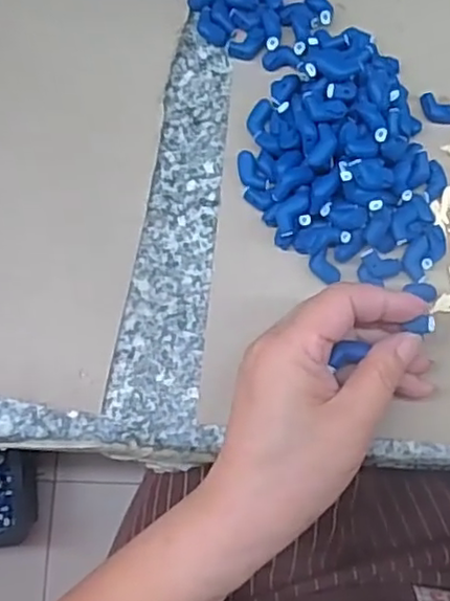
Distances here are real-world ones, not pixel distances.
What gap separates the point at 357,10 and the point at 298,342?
20.0 centimetres

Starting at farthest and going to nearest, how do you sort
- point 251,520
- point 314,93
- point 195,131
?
1. point 195,131
2. point 314,93
3. point 251,520

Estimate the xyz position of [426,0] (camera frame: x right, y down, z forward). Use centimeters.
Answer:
(11.0, -16.4, 35.7)

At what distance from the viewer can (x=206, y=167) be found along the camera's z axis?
355mm

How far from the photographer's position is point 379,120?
32.0 centimetres

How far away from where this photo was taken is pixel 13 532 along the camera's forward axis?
41.43 inches

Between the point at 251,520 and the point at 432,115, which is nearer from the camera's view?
the point at 251,520

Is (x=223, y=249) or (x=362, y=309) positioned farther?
(x=223, y=249)

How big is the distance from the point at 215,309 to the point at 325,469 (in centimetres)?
10.7

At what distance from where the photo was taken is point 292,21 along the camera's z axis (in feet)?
1.163

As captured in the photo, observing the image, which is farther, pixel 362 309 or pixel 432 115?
pixel 432 115

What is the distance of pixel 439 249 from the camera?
32.2 cm

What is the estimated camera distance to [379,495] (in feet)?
1.488

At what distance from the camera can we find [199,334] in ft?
1.110

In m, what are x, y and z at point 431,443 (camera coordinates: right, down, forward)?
(0.100, 0.069, 0.313)

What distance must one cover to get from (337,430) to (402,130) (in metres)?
0.156

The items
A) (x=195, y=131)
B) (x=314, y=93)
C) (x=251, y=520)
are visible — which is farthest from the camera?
(x=195, y=131)

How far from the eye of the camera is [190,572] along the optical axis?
266mm

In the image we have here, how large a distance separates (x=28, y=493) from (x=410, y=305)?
2.928 ft

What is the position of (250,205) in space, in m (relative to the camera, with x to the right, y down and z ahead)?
(0.014, -0.048, 0.343)

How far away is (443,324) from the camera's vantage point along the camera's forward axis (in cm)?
32.0

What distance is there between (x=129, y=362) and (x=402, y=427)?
0.451ft
